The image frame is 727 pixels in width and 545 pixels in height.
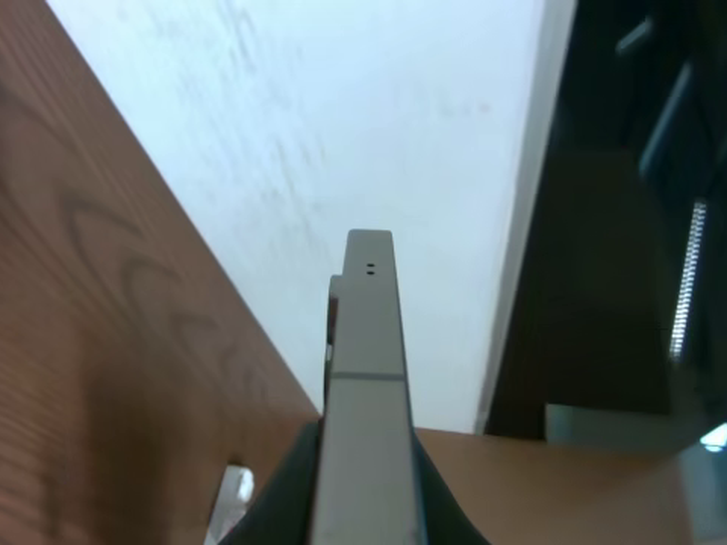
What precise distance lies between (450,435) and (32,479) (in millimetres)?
855

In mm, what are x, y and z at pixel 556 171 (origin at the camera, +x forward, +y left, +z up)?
(495, -194, 101)

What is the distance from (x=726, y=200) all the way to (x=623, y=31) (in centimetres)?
25.0

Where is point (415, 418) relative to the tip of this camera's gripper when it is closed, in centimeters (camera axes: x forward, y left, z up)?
(98.6, -11.6, -28.7)

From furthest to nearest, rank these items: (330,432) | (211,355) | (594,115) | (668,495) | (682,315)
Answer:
(668,495), (682,315), (211,355), (594,115), (330,432)

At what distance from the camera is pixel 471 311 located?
0.640m

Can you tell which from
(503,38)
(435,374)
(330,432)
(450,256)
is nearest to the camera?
(330,432)

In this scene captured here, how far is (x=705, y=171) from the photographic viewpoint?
1.571ft

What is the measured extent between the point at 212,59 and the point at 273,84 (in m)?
0.049

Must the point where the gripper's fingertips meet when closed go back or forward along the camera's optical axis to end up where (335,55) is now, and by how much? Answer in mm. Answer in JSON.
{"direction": "forward", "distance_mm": 264}

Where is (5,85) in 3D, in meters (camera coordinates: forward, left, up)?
(0.330, 0.245, 0.128)

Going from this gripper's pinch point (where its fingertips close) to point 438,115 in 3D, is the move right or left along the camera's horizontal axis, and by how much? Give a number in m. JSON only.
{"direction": "right", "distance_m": 0.061}

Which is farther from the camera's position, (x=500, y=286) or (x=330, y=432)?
(x=500, y=286)

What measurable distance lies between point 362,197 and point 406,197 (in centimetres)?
4.4

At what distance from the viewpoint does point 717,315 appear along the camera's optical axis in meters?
0.681

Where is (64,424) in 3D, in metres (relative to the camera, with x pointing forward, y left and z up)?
(0.403, 0.249, -0.127)

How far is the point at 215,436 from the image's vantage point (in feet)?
2.190

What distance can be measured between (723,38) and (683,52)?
0.088 ft

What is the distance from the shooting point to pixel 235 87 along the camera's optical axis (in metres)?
0.398

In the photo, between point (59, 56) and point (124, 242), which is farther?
point (124, 242)

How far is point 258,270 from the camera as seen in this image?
64.5cm

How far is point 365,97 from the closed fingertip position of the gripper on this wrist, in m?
0.339

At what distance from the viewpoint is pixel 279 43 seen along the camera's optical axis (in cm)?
35.8

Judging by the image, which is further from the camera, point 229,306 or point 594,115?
point 229,306

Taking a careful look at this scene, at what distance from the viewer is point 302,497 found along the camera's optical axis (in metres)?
0.065

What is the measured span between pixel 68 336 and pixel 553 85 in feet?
1.398

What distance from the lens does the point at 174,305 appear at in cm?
55.1
